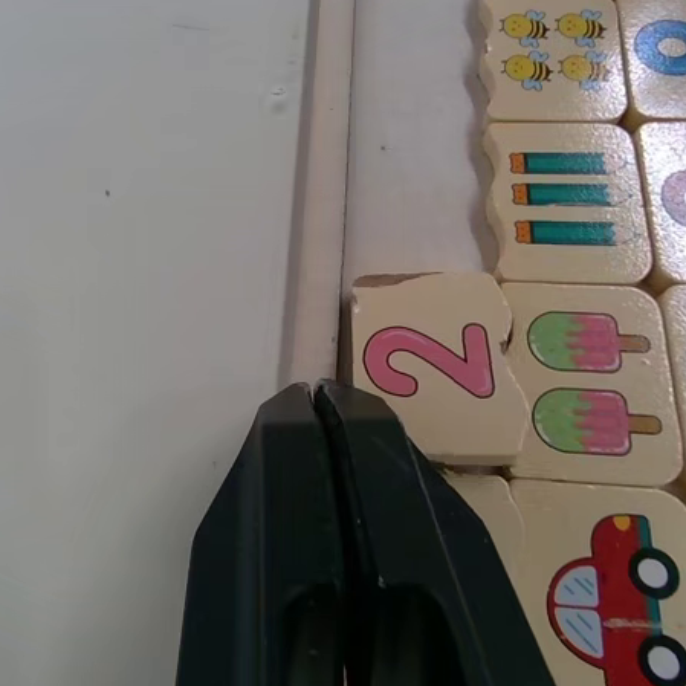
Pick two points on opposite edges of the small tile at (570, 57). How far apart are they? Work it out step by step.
Actual span ≈ 2.8 cm
Edges: (483, 57), (621, 57)
Span in pixels = 621 − 483 = 138 px
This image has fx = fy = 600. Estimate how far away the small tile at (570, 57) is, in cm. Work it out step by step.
Distance from the camera = focal length × actual span ÷ span in pixels = 600 × 2.8 ÷ 138 = 12.2 cm
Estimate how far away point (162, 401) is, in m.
0.112
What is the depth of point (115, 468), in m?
0.108
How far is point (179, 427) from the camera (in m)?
0.109
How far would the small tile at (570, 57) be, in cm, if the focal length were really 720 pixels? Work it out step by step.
Distance from the camera = focal length × actual span ÷ span in pixels = 720 × 2.8 ÷ 138 = 14.6 cm
